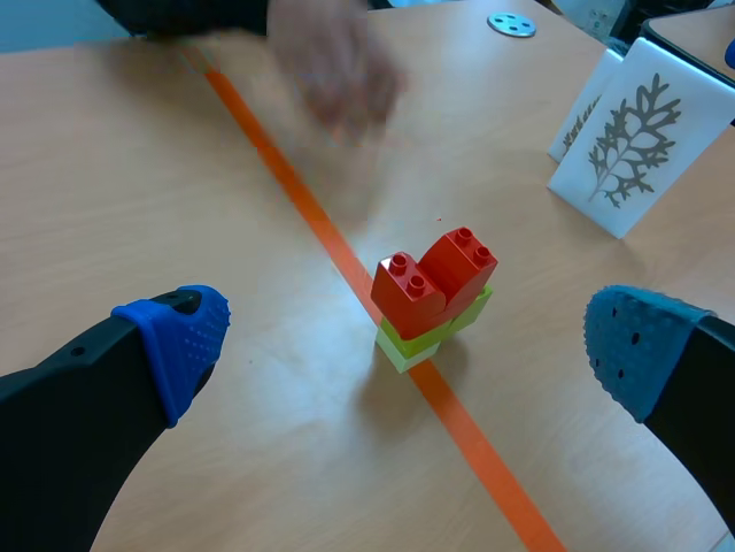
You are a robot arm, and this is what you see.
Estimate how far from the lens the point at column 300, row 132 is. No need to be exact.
45 centimeters.
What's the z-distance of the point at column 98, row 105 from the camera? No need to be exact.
44 centimeters.
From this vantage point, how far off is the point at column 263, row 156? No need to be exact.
42 centimeters.
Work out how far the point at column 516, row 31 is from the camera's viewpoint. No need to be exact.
66 centimeters.
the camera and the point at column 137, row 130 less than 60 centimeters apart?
Yep.
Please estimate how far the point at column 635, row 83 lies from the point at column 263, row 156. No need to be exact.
32 centimeters.
